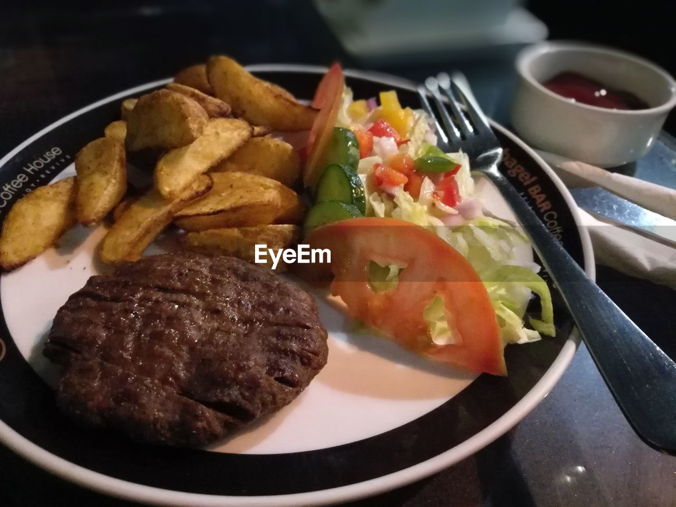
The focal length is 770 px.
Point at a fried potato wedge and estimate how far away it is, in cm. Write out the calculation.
Position in the image: (242, 203)
Endpoints: (174, 215), (299, 198)
Size in pixels = √((299 - 174)² + (215 - 198)²) = 126 px
True size ≈ 5.1 cm
Depth = focal length × true size / size in pixels = 770 × 5.1 / 126 = 31.2 cm
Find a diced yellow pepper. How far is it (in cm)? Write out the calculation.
Position in the image: (395, 113)
Endpoints: (383, 91), (407, 133)
Size in pixels = √((407 - 383)² + (133 - 91)²) = 48 px
True size ≈ 2.4 cm
Depth = focal length × true size / size in pixels = 770 × 2.4 / 48 = 38.5 cm
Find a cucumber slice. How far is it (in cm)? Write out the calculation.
Position in the image: (328, 214)
Endpoints: (303, 224), (355, 207)
Size in pixels = √((355 - 303)² + (224 - 207)²) = 55 px
True size ≈ 2.2 cm
Depth = focal length × true size / size in pixels = 770 × 2.2 / 55 = 30.8 cm
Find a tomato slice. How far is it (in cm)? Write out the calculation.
Position in the image: (412, 289)
Endpoints: (323, 226), (506, 369)
Size in pixels = √((506 - 323)² + (369 - 226)²) = 232 px
True size ≈ 8.7 cm
Depth = focal length × true size / size in pixels = 770 × 8.7 / 232 = 28.9 cm
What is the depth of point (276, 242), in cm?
31.1
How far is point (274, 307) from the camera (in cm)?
27.1
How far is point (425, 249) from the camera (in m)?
0.281
